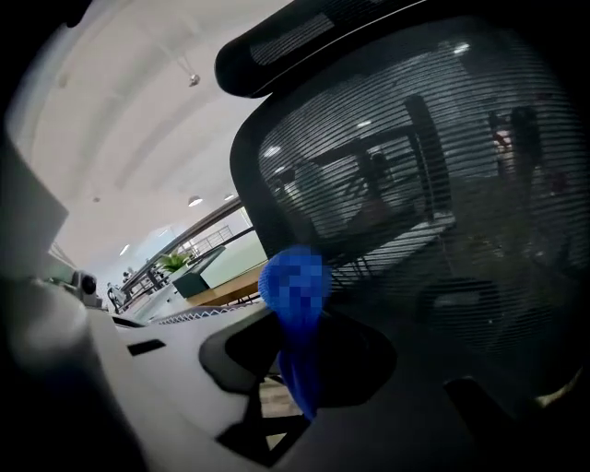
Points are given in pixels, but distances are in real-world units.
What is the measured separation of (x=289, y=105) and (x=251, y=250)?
34.4 centimetres

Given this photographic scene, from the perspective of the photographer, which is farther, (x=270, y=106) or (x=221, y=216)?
(x=221, y=216)

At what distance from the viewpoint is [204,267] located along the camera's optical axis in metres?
0.42

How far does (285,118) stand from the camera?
14.0 cm

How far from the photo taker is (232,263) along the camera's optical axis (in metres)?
0.39

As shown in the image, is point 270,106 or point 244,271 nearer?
point 270,106

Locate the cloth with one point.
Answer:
[296, 286]

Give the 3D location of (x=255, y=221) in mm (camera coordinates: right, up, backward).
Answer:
(-63, 19, -198)

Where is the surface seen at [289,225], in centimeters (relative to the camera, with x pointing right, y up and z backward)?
(-1.3, 1.3, -18.6)

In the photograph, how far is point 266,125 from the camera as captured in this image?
0.509 ft

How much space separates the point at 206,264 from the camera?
1.481 feet

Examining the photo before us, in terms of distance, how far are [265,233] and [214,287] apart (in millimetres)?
344

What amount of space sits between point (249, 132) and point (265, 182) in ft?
0.27

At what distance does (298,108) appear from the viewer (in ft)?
0.41

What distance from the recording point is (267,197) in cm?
19.0

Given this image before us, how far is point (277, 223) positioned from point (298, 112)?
141mm

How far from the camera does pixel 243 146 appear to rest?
0.18 m
